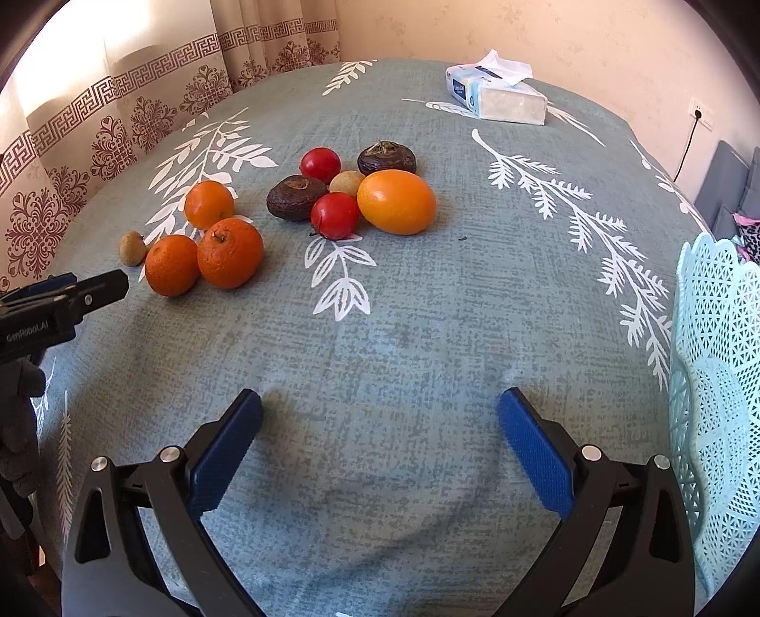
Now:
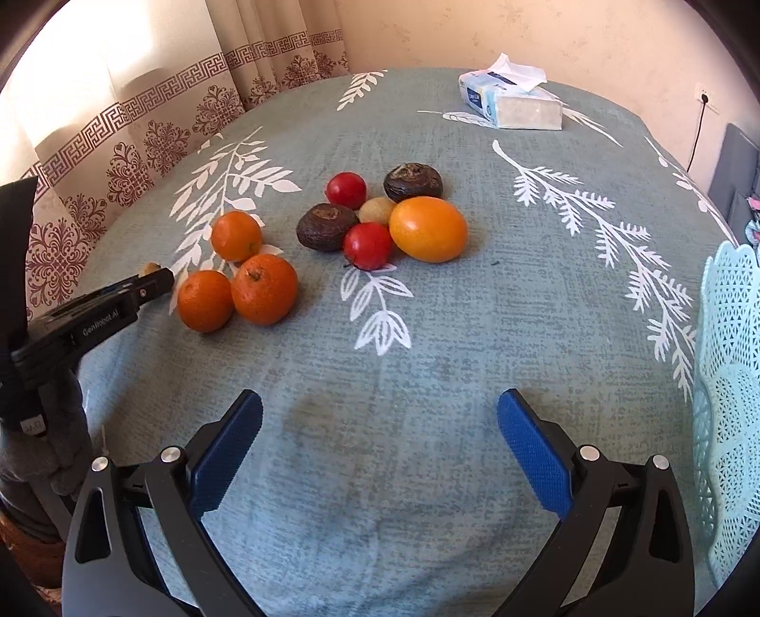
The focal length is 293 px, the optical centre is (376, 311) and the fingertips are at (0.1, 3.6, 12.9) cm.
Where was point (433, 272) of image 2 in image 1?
[398, 243]
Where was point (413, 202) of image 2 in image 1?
[383, 174]
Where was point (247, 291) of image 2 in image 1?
[211, 252]
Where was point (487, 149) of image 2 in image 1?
[466, 136]
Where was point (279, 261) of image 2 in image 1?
[246, 226]
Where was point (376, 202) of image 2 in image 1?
[347, 174]
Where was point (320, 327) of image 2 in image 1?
[280, 292]
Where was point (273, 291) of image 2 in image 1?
[237, 254]
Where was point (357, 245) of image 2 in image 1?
[324, 213]
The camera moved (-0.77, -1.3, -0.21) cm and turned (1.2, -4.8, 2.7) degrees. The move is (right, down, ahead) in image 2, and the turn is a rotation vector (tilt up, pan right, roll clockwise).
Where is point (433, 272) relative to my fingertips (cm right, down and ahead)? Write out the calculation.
In image 1: (398, 243)
Lens distortion: small
Corrected for the turn = (398, 243) rotated by (-1.2, 4.8, -2.7) degrees = (420, 247)
Shift in y = 247 - 272 = -25 px
Pixels from centre = 247 - 311 = -64 px
Depth = (focal length * move down - pixels from centre * move ahead) / shift = (293 * (-1.3) - (-64) * (-0.21)) / (-25) = (-380.9 - 13.44) / (-25) = -394.34 / (-25) = 15.8 cm
Right of the camera = (x - centre x) * depth / focal length = (433 - 376) * 15.8 / 293 = 3.1 cm
Down from the camera = (y - centre y) * depth / focal length = (272 - 311) * 15.8 / 293 = -2.1 cm
From the fingertips = (right, down, depth) - fingertips = (3.1, -2.1, 15.8) - (0.1, 3.6, 12.9) = (3.0, -5.7, 2.9) cm
Is that point where the fingertips would close? no
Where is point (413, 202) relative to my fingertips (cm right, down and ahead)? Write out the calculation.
In image 1: (383, 174)
Lens distortion: too large to triangulate
Depth by eye ≈ 15.0 cm
Right of the camera ≈ 2.0 cm
Down from the camera ≈ -5.9 cm
From the fingertips = (right, down, depth) - fingertips = (2.0, -5.9, 15.0) - (0.1, 3.6, 12.9) = (1.9, -9.5, 2.1) cm
Is that point where the fingertips would close? no
